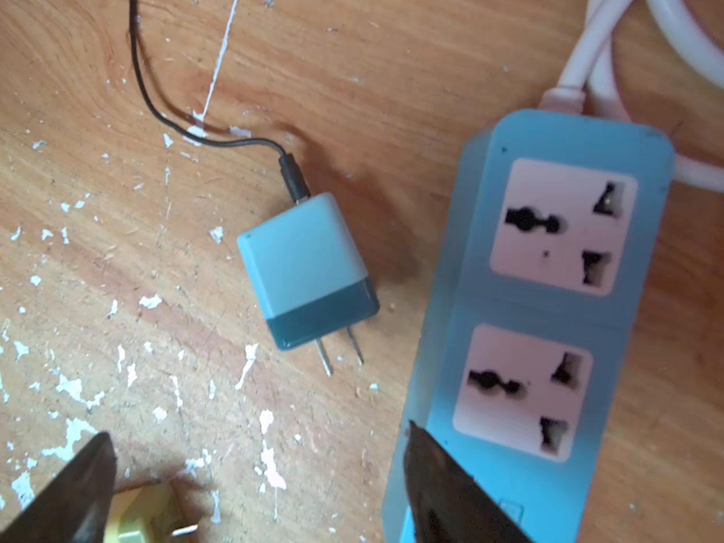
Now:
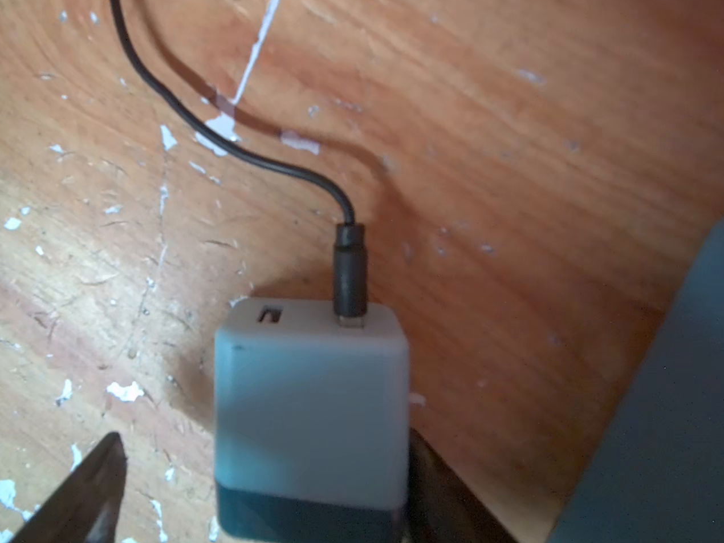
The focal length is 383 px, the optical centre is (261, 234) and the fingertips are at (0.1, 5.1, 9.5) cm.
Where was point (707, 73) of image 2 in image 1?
[442, 66]
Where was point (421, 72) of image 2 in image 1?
[299, 85]
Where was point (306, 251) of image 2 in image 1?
[250, 193]
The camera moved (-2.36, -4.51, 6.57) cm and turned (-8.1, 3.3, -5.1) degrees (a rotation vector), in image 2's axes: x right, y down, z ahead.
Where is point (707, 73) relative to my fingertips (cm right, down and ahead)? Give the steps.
In image 1: (442, 66)
Lens distortion: small
With the camera's turn undone = (442, 66) rotated by (8.1, -3.3, 5.1) degrees = (445, 20)
Parallax in x = 445 − 707 = -262 px
Pixels from centre = 445 − 261 = 184 px
Depth = (focal length × move right − pixels from centre × move ahead) ÷ parallax = (383 × (-2.36) − 184 × 6.57) ÷ (-262) = (-903.88 − 1208.88) ÷ (-262) = -2112.76 ÷ (-262) = 8.1 cm
Right of the camera ≈ 9.5 cm
Down from the camera ≈ -3.1 cm
Offset = (right, down, depth) − fingertips = (9.5, -3.1, 8.1) − (0.1, 5.1, 9.5) = (9.4, -8.2, -1.4) cm
Between the fingers? no
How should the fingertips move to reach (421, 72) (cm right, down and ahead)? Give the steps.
In image 1: (299, 85)
Lens distortion: small
With the camera's turn undone = (299, 85) rotated by (8.1, -3.3, 5.1) degrees = (295, 23)
Parallax in x = 295 − 421 = -126 px
Pixels from centre = 295 − 261 = 34 px
Depth = (focal length × move right − pixels from centre × move ahead) ÷ parallax = (383 × (-2.36) − 34 × 6.57) ÷ (-126) = (-903.88 − 223.38) ÷ (-126) = -1127.26 ÷ (-126) = 8.9 cm
Right of the camera ≈ 3.7 cm
Down from the camera ≈ -3.5 cm
Offset = (right, down, depth) − fingertips = (3.7, -3.5, 8.9) − (0.1, 5.1, 9.5) = (3.6, -8.6, -0.6) cm
Between the fingers? no
